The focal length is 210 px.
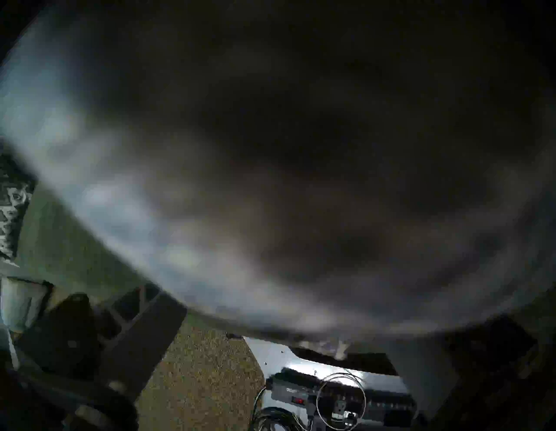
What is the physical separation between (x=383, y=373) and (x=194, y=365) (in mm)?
641

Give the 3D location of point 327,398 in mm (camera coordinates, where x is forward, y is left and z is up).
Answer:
(401, -116, -405)

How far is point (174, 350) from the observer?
75.9cm

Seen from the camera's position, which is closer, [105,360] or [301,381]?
[105,360]

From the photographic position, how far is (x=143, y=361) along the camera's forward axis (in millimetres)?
63

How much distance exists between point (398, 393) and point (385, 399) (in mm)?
36

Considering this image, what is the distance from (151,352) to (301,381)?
1.740 ft

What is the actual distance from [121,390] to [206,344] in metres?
0.803

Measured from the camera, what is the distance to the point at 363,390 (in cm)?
39.9

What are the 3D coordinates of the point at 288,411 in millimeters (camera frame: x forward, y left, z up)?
(434, -35, -473)

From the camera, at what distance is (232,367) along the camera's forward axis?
64.8cm

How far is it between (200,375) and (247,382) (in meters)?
0.196

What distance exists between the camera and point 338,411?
0.373 metres

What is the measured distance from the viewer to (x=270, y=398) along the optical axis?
460mm

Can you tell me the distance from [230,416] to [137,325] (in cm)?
83.2

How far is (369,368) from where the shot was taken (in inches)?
17.90

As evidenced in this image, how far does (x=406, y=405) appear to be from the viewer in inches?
13.13

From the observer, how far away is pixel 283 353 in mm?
509

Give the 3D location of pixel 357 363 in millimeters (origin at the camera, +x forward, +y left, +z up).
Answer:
(485, -211, -379)

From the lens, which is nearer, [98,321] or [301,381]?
[98,321]
